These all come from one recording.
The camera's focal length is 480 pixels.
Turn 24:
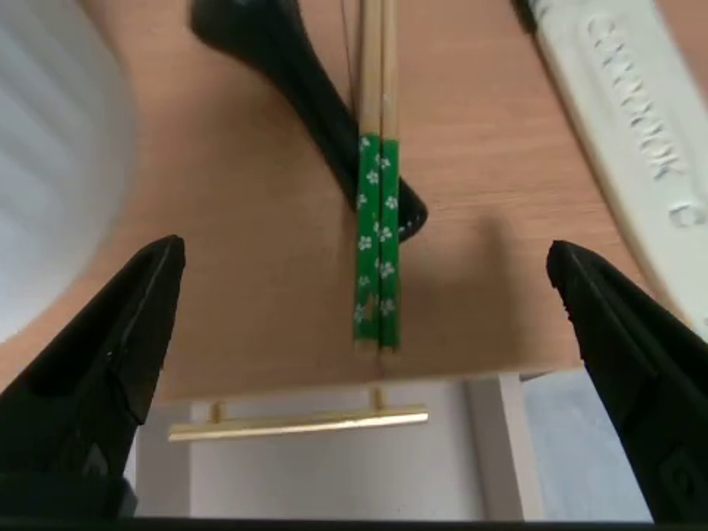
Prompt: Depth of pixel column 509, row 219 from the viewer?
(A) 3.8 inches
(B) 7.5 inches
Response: B

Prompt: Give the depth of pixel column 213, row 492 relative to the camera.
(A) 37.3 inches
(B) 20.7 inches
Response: B

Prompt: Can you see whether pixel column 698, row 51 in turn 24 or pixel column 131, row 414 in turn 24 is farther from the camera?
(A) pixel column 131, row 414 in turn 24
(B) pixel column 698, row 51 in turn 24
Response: B

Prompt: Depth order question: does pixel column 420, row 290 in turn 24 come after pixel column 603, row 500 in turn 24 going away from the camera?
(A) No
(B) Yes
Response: A

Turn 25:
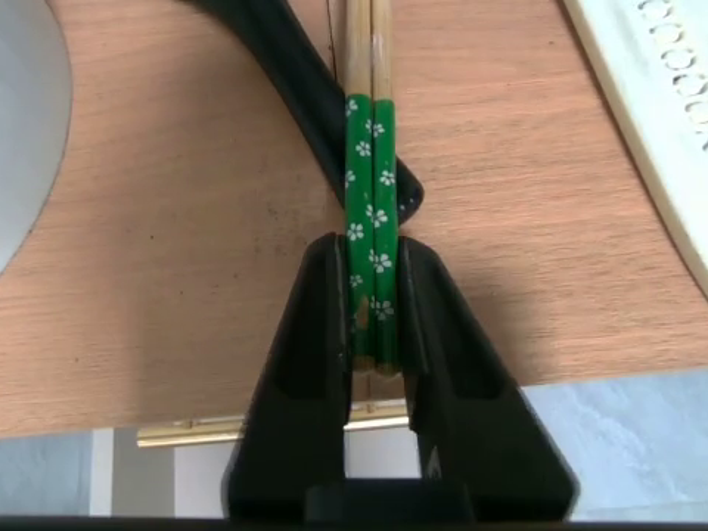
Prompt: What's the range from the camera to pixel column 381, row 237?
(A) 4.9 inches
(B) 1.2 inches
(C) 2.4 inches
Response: A

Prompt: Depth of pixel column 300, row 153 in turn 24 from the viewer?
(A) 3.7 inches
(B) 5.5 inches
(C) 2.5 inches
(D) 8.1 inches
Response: D

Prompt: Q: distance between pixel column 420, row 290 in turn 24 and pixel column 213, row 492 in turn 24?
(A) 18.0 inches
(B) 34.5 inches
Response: A

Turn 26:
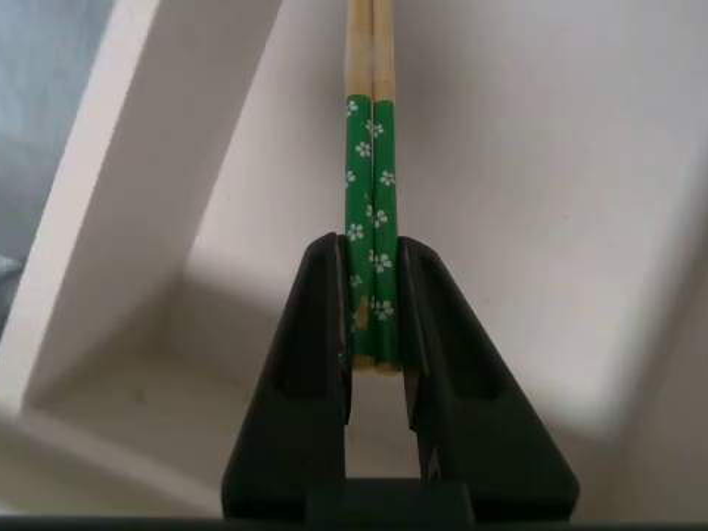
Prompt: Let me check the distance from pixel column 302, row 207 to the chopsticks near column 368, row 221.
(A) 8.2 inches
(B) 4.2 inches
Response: A

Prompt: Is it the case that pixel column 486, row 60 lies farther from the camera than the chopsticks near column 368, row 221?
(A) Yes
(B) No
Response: A

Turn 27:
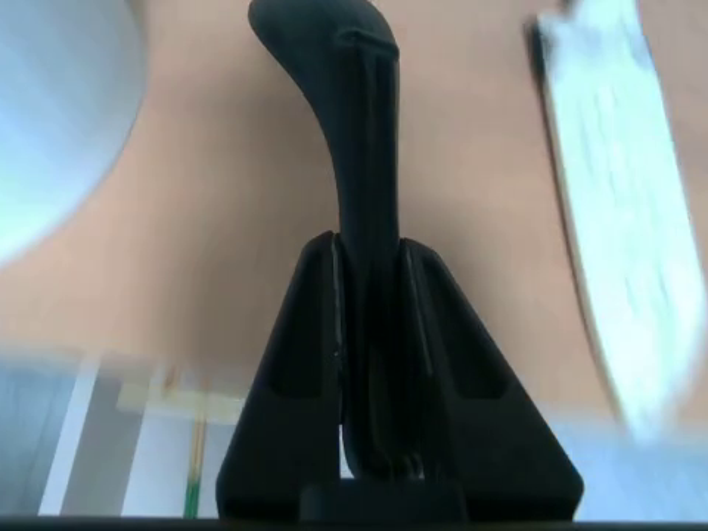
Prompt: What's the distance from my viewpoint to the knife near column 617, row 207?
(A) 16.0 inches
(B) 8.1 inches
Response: B

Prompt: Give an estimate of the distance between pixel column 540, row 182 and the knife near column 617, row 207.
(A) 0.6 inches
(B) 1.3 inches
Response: B

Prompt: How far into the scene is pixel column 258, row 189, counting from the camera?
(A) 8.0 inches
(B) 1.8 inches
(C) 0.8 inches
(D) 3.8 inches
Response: A

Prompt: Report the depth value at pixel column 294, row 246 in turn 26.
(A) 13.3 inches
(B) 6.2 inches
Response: A

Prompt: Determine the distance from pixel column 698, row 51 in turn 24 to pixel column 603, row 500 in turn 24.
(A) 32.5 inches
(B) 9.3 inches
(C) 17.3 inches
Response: A

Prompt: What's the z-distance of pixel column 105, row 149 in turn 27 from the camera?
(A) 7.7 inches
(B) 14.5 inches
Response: A

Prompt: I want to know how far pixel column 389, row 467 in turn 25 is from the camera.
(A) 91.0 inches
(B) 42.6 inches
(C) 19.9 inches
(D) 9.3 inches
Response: C

